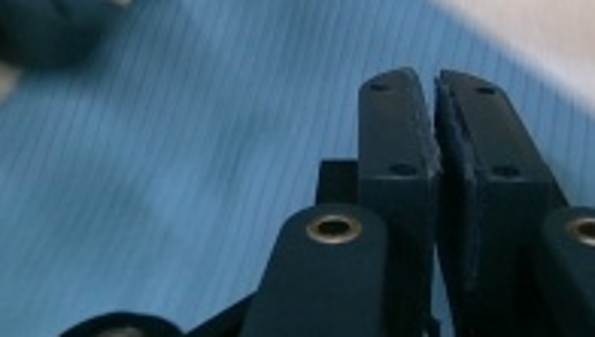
Find the distance between the cloth at pixel x=186, y=138 and the camera.
a: 10cm
b: 15cm
b
I need to know: is the spot at pixel x=532, y=229 nearer the camera than the spot at pixel x=247, y=37 is?
a: Yes
b: No
a
Is the distance from the camera to the spot at pixel x=411, y=305 smaller than the distance from the camera to the spot at pixel x=159, y=159?
a: No
b: Yes
b
Which is farther away in this picture, the spot at pixel x=380, y=192 or the spot at pixel x=162, y=223?
a: the spot at pixel x=380, y=192
b: the spot at pixel x=162, y=223
b
Give the depth of the spot at pixel x=16, y=268 relative to the camera.
a: 15cm
b: 25cm
a
Let me check the distance from the spot at pixel x=380, y=192 to the cloth at pixel x=186, y=138.
a: 9cm
b: 6cm
a
So how far is the spot at pixel x=247, y=37 from the spot at pixel x=411, y=305?
a: 5cm
b: 10cm
c: 37cm
d: 19cm
b
